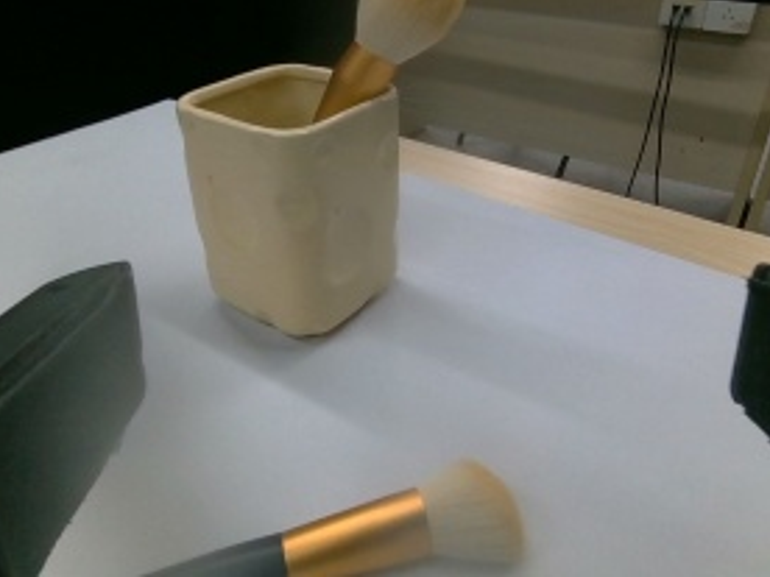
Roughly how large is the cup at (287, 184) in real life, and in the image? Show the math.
True size ≈ 13.6 cm
Edges: (287, 65), (287, 333)
Size in the image = 333 − 65 = 268 px
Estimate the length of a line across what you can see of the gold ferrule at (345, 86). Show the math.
True size ≈ 2.0 cm
Edges: (329, 78), (369, 98)
Size in the image = √((369 − 329)² + (98 − 78)²) = 45 px
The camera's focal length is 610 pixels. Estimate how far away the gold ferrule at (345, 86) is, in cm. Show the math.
Depth = focal length × true size / size in the image = 610 × 2.0 / 45 = 27.1 cm
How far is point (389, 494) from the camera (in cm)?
22.0
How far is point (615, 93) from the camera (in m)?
1.378
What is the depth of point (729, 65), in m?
1.230
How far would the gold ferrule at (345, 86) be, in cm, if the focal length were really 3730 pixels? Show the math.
Depth = focal length × true size / size in the image = 3730 × 2.0 / 45 = 165.8 cm
